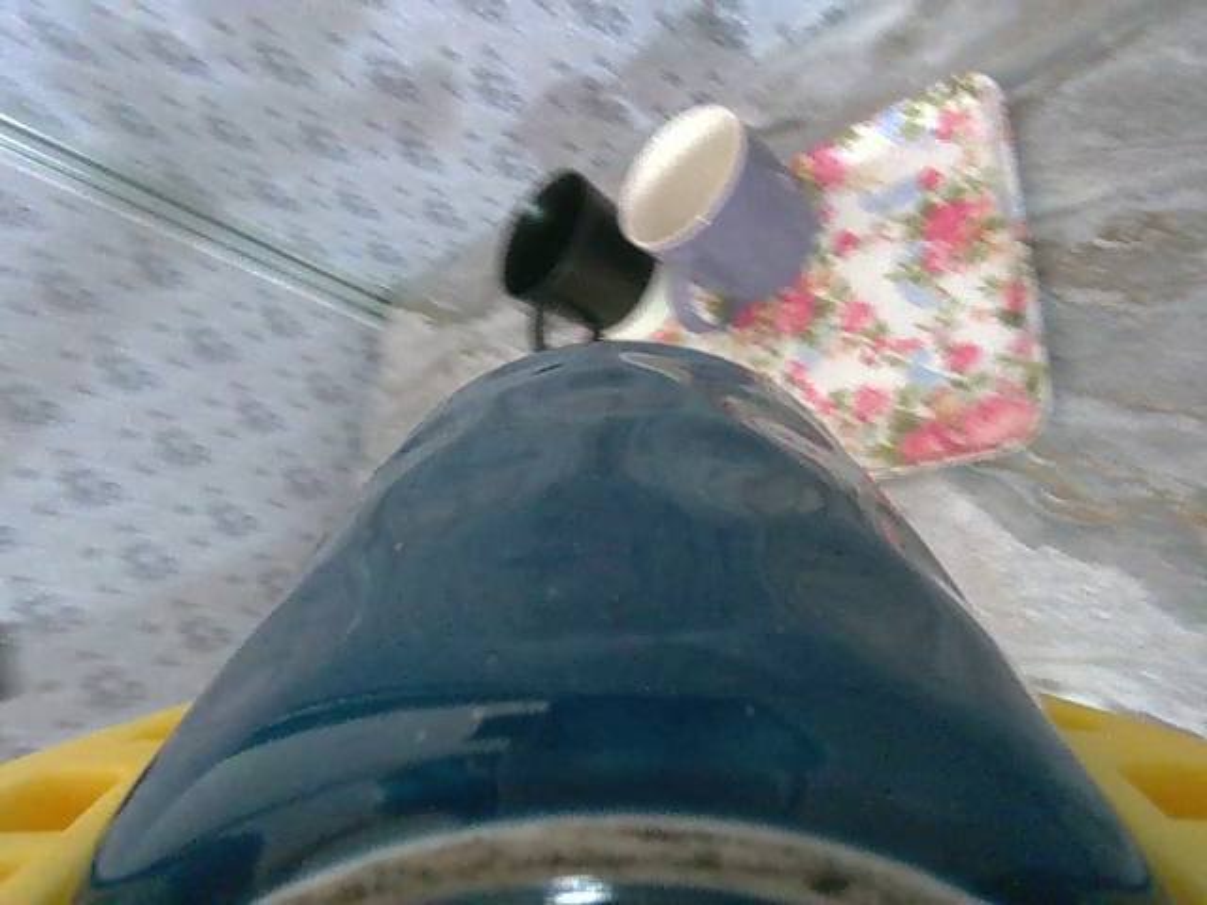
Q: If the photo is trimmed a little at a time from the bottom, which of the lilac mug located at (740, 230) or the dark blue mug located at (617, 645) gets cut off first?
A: The dark blue mug.
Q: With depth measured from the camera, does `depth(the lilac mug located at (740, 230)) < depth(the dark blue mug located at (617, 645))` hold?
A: No.
